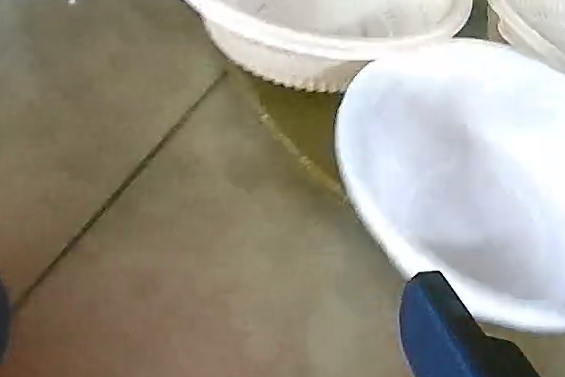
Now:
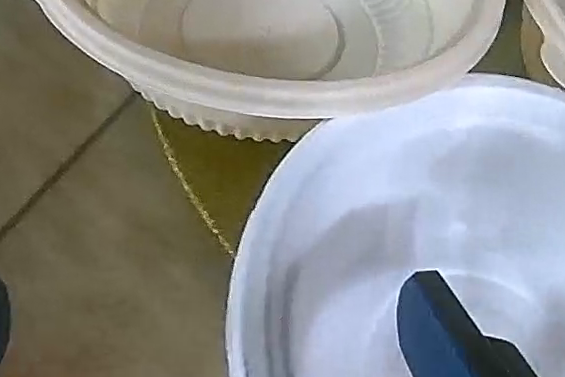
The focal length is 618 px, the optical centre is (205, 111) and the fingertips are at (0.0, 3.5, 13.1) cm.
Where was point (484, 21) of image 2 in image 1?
[459, 11]
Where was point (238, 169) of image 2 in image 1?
[311, 111]
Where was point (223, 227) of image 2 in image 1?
[305, 150]
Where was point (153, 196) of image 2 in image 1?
[245, 140]
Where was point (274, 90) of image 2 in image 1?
[344, 42]
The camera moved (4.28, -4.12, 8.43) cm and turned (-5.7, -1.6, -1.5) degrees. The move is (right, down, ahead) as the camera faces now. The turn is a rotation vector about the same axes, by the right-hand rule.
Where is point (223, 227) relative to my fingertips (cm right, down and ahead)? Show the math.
Match in image 1: (305, 150)
Lens distortion: small
With the camera's turn undone = (305, 150) rotated by (5.7, 1.6, 1.5) degrees = (322, 91)
Parallax in y = 91 - 227 = -136 px
Pixels from centre = 91 - 111 = -20 px
Depth = (focal length * move down - pixels from centre * move ahead) / parallax = (618 * (-4.12) - (-20) * 8.43) / (-136) = (-2546.16 - (-168.6)) / (-136) = -2377.56 / (-136) = 17.5 cm
Right of the camera = (x - centre x) * depth / focal length = (223 - 205) * 17.5 / 618 = 0.5 cm
Down from the camera = (y - centre y) * depth / focal length = (227 - 111) * 17.5 / 618 = 3.3 cm
From the fingertips = (right, down, depth) - fingertips = (0.5, 3.3, 17.5) - (0.0, 3.5, 13.1) = (0.5, -0.2, 4.4) cm
Would the fingertips close on that exact spot? no
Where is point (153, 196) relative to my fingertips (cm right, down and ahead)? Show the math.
Match in image 1: (245, 140)
Lens distortion: small
With the camera's turn undone = (245, 140) rotated by (5.7, 1.6, 1.5) degrees = (262, 80)
Parallax in y = 80 - 196 = -116 px
Pixels from centre = 80 - 111 = -31 px
Depth = (focal length * move down - pixels from centre * move ahead) / parallax = (618 * (-4.12) - (-31) * 8.43) / (-116) = (-2546.16 - (-261.33)) / (-116) = -2284.83 / (-116) = 19.7 cm
Right of the camera = (x - centre x) * depth / focal length = (153 - 205) * 19.7 / 618 = -1.7 cm
Down from the camera = (y - centre y) * depth / focal length = (196 - 111) * 19.7 / 618 = 2.7 cm
From the fingertips = (right, down, depth) - fingertips = (-1.7, 2.7, 19.7) - (0.0, 3.5, 13.1) = (-1.7, -0.8, 6.6) cm
Would the fingertips close on that exact spot? no
